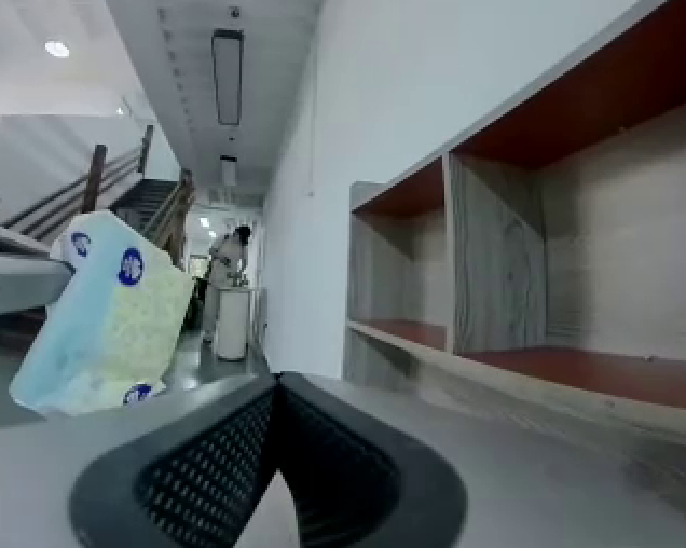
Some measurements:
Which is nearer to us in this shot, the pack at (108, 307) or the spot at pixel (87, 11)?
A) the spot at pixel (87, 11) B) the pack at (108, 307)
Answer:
B)
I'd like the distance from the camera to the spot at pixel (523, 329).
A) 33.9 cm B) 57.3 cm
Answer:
A)
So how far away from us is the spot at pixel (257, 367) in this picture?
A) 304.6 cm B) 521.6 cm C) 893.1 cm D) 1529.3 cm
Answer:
A)
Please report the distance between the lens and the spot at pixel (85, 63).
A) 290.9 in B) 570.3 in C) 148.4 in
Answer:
C)
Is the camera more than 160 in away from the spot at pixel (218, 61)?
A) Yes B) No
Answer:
B)
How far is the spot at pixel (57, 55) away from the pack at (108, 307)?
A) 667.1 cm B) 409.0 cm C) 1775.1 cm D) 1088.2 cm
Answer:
A)
